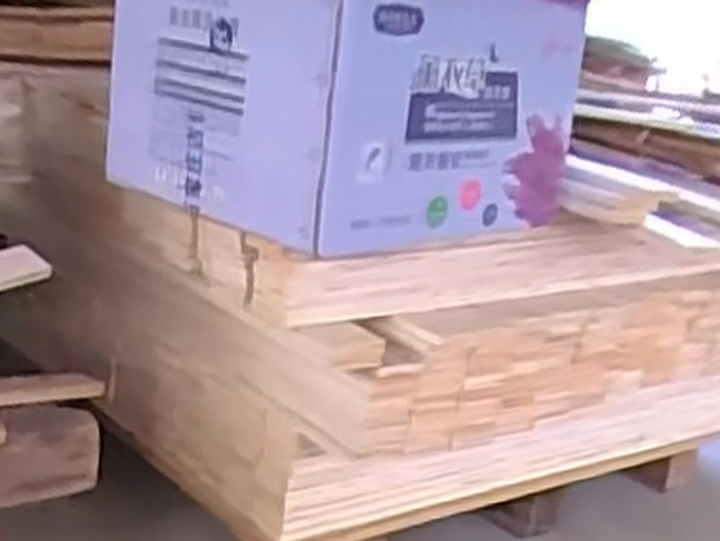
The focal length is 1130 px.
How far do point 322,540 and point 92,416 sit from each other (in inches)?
13.30

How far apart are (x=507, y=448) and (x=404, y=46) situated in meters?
0.635

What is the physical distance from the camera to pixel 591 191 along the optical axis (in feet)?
4.716

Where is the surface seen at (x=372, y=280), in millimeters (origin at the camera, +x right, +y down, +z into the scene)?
(14, 12, 1306)

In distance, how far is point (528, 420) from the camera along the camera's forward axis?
1488mm

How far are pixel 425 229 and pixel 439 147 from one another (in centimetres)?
9.5

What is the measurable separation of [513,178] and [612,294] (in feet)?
1.066

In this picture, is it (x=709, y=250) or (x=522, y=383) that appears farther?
(x=709, y=250)

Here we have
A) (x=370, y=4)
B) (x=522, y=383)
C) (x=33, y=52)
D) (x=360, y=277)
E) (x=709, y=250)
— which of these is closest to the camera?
(x=370, y=4)

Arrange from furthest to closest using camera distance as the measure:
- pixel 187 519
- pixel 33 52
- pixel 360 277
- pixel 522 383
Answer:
pixel 33 52 > pixel 187 519 > pixel 522 383 > pixel 360 277

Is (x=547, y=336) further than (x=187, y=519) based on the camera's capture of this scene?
No

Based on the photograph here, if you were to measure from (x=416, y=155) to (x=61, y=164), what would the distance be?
0.655 m

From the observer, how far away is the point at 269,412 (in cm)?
136.2

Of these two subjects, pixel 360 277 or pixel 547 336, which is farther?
pixel 547 336

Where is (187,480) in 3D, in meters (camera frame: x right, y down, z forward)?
(-0.233, 0.284, 1.520)

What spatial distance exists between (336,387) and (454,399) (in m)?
0.180

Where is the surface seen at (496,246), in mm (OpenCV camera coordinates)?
(174, -30, 1440)

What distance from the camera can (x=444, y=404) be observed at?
53.02 inches

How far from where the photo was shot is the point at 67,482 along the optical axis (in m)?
1.428

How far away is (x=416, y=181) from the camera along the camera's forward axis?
4.036ft

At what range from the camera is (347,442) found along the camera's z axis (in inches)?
50.98

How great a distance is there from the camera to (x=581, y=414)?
1.591m

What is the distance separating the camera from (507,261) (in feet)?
4.819
